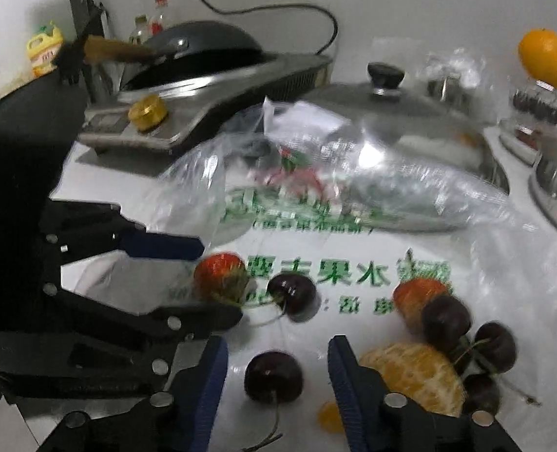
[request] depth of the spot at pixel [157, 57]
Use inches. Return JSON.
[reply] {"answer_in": 15.2}
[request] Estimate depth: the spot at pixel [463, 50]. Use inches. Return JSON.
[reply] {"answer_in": 13.2}
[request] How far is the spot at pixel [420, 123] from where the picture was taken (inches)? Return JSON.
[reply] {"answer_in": 10.2}
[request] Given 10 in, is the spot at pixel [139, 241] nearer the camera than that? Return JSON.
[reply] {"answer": true}
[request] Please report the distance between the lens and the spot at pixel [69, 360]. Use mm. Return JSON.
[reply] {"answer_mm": 81}
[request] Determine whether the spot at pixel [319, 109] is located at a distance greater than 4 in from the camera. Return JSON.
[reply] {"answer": true}
